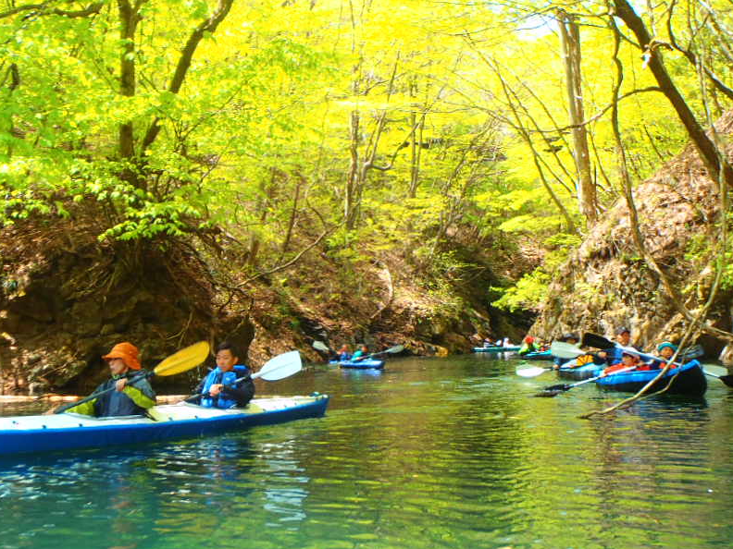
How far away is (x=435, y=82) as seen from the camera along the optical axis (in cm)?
2385

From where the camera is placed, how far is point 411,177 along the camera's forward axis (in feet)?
89.7

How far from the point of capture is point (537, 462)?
684cm

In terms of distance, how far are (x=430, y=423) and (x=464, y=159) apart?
19122mm

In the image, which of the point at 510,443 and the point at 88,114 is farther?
the point at 88,114

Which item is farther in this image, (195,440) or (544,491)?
(195,440)

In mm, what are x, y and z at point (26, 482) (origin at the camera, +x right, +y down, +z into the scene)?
(-2519, 1538, 6223)

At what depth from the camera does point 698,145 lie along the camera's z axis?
41.6 feet

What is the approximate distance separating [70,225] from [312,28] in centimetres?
634

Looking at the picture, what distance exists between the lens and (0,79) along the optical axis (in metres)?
9.15

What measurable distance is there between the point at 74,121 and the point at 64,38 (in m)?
1.01

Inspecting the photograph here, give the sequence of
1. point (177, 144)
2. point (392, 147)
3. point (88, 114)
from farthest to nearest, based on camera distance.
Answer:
1. point (392, 147)
2. point (177, 144)
3. point (88, 114)

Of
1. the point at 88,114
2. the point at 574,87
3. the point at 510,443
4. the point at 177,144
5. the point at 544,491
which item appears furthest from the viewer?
the point at 574,87

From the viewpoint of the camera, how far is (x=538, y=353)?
20409mm

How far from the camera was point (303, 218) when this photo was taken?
25.6m

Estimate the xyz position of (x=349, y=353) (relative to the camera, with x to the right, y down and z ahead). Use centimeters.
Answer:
(-45, 198, 2146)

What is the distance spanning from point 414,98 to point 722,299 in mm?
9858

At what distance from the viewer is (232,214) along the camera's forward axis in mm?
13630

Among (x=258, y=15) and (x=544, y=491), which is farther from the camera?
(x=258, y=15)

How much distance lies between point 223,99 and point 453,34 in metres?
3.77

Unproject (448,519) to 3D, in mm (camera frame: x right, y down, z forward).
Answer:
(463, 1394, 4926)

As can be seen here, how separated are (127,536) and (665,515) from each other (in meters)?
3.05

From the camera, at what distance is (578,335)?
67.1 ft
